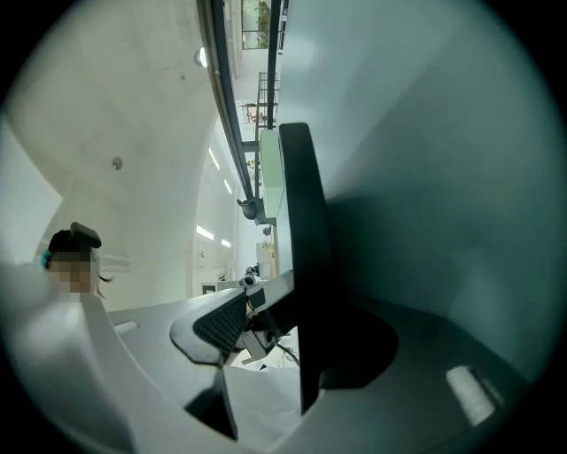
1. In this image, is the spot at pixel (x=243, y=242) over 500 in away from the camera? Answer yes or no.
No
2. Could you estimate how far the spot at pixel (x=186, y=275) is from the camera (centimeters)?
174.6 cm
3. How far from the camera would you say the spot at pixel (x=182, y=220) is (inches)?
77.7 in
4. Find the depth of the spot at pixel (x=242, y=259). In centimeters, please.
592.7 cm
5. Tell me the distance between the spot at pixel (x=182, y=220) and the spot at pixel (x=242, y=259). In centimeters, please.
427.7 cm
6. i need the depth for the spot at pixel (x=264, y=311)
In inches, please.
7.0 in
